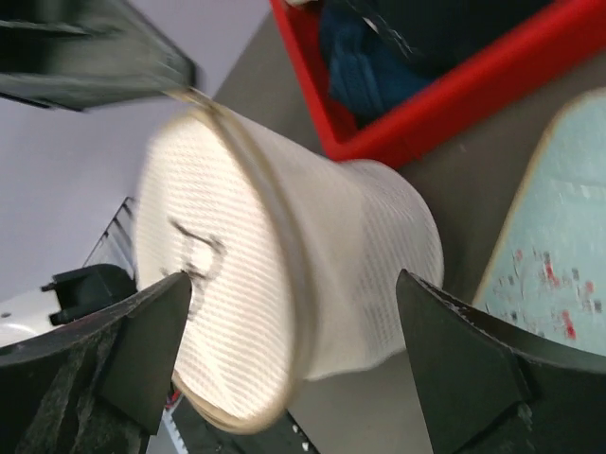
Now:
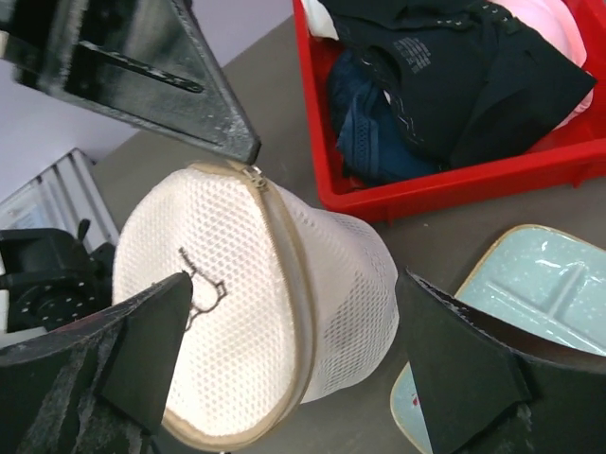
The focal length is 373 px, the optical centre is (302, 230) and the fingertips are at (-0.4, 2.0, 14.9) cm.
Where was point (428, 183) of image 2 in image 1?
[434, 92]
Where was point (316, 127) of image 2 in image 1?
[309, 87]
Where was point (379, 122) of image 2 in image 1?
[370, 55]
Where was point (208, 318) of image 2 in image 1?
[217, 283]
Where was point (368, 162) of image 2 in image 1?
[369, 99]
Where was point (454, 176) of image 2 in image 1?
[462, 71]
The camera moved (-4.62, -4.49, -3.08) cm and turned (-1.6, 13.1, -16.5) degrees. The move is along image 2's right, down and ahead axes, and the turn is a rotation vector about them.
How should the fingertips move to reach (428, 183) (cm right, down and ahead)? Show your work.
Match in image 1: (434, 92)
Lens distortion: small
With the camera's turn undone = (434, 92) rotated by (1.6, -13.1, 16.5) degrees = (378, 118)
Shift in y = 118 - 183 = -65 px
Pixels from centre = 118 - 230 = -112 px
Depth = (focal length * move down - pixels from centre * move ahead) / shift = (373 * (-4.49) - (-112) * (-3.08)) / (-65) = (-1674.77 - 344.96) / (-65) = -2019.73 / (-65) = 31.1 cm
Right of the camera = (x - centre x) * depth / focal length = (428 - 302) * 31.1 / 373 = 10.5 cm
Down from the camera = (y - centre y) * depth / focal length = (183 - 230) * 31.1 / 373 = -3.9 cm
From the fingertips = (right, down, depth) - fingertips = (10.5, -3.9, 31.1) - (-0.4, 2.0, 14.9) = (10.9, -5.9, 16.2) cm
Would closing now pinch that exact spot? no
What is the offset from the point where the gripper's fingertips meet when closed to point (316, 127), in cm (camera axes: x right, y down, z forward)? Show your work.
Match in image 1: (309, 87)
Lens distortion: small
With the camera's turn undone = (309, 87) rotated by (1.6, -13.1, 16.5) degrees = (267, 69)
Shift in y = 69 - 127 = -58 px
Pixels from centre = 69 - 230 = -161 px
Depth = (focal length * move down - pixels from centre * move ahead) / shift = (373 * (-4.49) - (-161) * (-3.08)) / (-58) = (-1674.77 - 495.88) / (-58) = -2170.65 / (-58) = 37.4 cm
Right of the camera = (x - centre x) * depth / focal length = (316 - 302) * 37.4 / 373 = 1.4 cm
Down from the camera = (y - centre y) * depth / focal length = (127 - 230) * 37.4 / 373 = -10.3 cm
From the fingertips = (right, down, depth) - fingertips = (1.4, -10.3, 37.4) - (-0.4, 2.0, 14.9) = (1.8, -12.3, 22.5) cm
Would closing now pinch that exact spot? no
